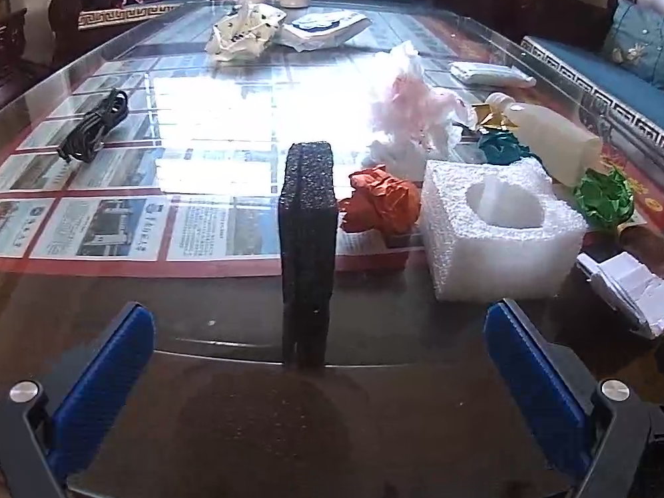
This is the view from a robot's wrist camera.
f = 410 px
Shifting my gaze from the white foam block at x=502, y=236 to the orange paper ball in this shot, do my eyes move right or left?
Answer: left
Sweeping a sheet leftward across the whole view, which ends up covered first: the orange paper ball or the white foam block at x=502, y=236?
Answer: the white foam block
